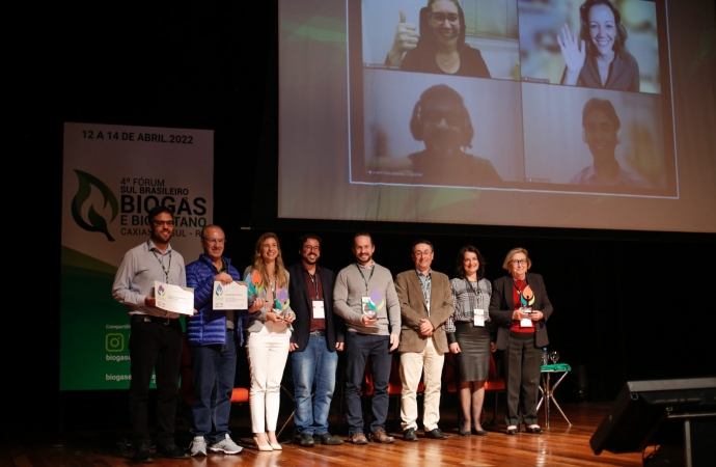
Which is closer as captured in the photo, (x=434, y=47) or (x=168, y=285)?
(x=168, y=285)

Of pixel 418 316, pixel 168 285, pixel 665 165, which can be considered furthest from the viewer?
pixel 665 165

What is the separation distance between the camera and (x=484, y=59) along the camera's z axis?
5.77 metres

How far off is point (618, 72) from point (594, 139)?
633 mm

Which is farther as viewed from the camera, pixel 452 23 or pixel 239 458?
pixel 452 23

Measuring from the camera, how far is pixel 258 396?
454 centimetres

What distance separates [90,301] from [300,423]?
2.00 metres

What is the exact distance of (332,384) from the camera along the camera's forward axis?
482 centimetres

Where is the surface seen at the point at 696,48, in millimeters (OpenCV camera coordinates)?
(2907, -1589, 6352)

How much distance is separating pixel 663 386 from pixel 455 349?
3.17 m

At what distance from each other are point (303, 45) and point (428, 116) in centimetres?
107

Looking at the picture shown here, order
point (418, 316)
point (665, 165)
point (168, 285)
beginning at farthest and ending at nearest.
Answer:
1. point (665, 165)
2. point (418, 316)
3. point (168, 285)

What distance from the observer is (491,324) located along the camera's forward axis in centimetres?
546

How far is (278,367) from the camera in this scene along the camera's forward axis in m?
4.61

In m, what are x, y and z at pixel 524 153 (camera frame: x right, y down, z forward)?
(1.30, -0.63, 5.78)

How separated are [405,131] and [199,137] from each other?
1.68m

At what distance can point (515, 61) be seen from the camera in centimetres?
582

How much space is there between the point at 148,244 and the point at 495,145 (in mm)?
2779

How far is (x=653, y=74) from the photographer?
20.2ft

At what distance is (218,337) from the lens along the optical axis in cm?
441

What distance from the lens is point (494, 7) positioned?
5.85 m

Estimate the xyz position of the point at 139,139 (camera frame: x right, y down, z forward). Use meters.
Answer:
(-1.72, -0.74, 5.84)

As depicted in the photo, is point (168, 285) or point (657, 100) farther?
point (657, 100)
